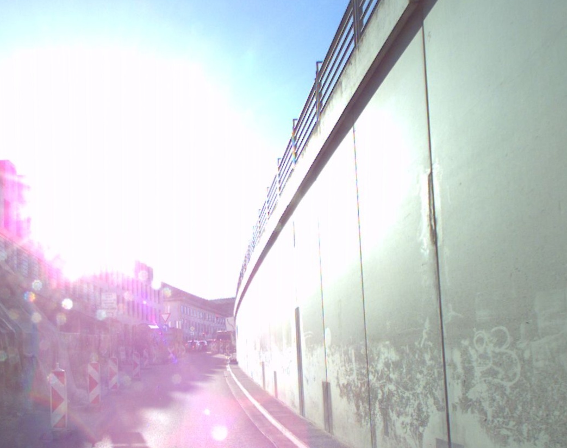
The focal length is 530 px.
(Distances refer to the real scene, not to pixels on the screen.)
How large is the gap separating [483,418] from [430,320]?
1103 millimetres

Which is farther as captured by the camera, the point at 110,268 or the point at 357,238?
the point at 110,268

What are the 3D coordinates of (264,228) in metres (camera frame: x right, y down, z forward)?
(-0.60, 0.11, 14.59)

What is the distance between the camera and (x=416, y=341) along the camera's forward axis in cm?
543

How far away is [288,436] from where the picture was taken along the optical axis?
8648 mm

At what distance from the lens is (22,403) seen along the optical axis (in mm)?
10605

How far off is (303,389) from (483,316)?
6.41 m

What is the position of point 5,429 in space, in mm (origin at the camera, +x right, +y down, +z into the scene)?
(-5298, 3747, 8784)

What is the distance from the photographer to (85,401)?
1298 centimetres

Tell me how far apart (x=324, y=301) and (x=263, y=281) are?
735cm

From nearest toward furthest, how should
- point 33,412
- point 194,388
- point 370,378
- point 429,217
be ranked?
point 429,217
point 370,378
point 33,412
point 194,388

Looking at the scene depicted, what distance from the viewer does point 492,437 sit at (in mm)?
4111

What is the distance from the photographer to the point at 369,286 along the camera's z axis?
6.77 metres

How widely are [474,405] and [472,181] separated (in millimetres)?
1716

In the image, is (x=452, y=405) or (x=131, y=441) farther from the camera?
(x=131, y=441)

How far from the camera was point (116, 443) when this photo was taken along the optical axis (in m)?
7.64

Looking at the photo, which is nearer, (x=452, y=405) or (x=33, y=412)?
(x=452, y=405)

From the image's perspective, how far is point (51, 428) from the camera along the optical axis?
830cm

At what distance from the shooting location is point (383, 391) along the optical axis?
20.4 feet

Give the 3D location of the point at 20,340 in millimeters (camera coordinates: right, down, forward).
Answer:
(-6225, 2565, 11363)

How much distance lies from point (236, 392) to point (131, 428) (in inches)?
277

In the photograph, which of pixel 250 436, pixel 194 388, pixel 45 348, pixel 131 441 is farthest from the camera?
pixel 194 388

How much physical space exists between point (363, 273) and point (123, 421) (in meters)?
6.12
